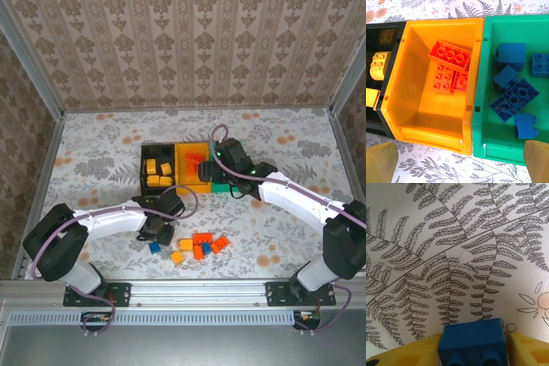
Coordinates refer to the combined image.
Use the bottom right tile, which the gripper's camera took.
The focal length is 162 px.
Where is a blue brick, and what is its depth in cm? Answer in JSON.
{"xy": [473, 347], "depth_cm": 7.5}
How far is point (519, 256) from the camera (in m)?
0.08
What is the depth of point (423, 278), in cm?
8.3
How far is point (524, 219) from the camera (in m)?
0.07
